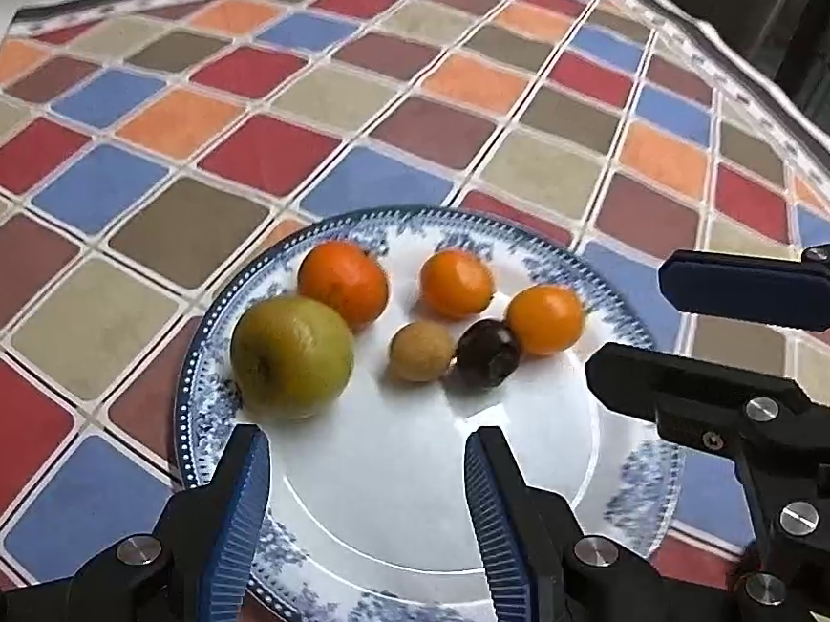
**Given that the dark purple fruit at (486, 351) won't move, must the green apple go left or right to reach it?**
right

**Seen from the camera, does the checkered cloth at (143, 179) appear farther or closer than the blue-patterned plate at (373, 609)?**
farther

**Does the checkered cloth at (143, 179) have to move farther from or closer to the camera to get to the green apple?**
closer

